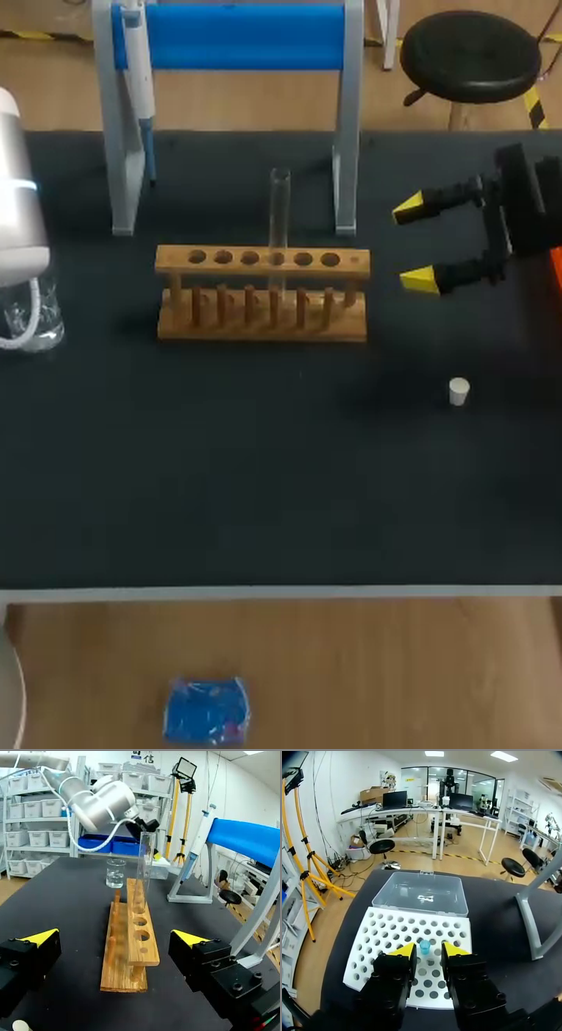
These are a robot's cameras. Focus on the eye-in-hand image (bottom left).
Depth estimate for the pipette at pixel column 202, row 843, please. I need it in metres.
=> 0.362m
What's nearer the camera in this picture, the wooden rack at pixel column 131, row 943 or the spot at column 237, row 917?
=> the wooden rack at pixel column 131, row 943
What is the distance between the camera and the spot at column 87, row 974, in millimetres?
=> 211mm
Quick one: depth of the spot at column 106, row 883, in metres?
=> 0.515m
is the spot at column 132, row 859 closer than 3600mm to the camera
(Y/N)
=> Y
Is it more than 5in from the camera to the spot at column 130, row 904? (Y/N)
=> Y
